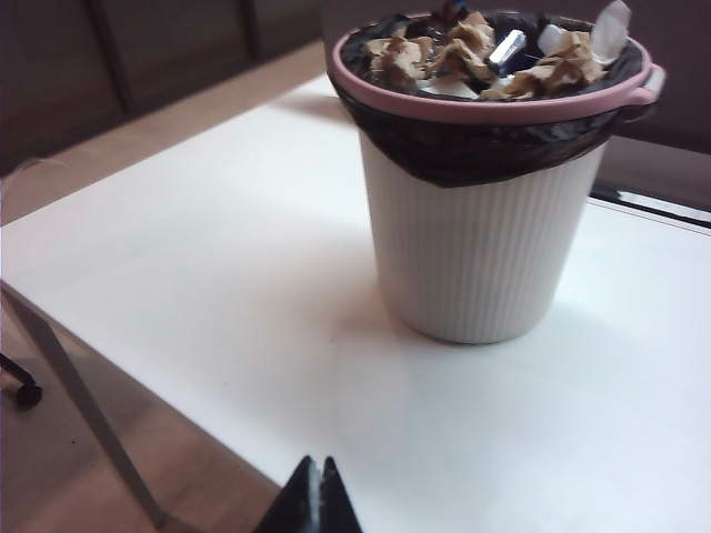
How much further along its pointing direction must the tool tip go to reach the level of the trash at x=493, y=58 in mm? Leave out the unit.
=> 368
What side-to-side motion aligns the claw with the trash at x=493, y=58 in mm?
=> right: 106
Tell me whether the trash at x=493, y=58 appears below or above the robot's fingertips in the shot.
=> above
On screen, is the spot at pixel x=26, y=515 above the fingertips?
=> no
